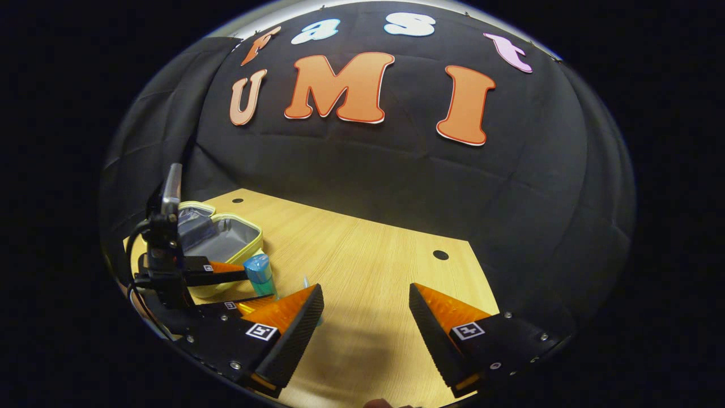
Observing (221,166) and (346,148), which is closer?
(346,148)

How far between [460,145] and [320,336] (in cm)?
62.7

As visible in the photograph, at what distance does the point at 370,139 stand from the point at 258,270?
1.613 feet

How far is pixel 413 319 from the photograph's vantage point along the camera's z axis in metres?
0.30

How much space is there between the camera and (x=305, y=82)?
18.01 inches

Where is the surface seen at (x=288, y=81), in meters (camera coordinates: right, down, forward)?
(-0.291, -0.545, 0.468)

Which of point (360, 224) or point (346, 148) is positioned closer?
point (346, 148)

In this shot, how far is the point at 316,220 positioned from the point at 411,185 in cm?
35.5

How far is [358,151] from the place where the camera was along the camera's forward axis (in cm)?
55.1

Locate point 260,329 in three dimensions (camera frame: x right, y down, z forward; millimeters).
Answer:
(-57, 73, 64)

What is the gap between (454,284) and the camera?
406 mm

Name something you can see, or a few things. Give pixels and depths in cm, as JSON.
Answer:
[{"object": "suitcase", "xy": [221, 241], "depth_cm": 39.8}, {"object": "bottle", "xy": [259, 273], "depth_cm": 21.7}]

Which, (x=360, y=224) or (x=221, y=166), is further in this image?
(x=221, y=166)

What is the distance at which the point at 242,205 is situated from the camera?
63.9cm

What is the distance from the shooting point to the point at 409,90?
1.352 feet

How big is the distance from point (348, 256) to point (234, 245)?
0.33 m

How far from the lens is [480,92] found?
348 mm

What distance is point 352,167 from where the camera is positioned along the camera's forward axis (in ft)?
1.92
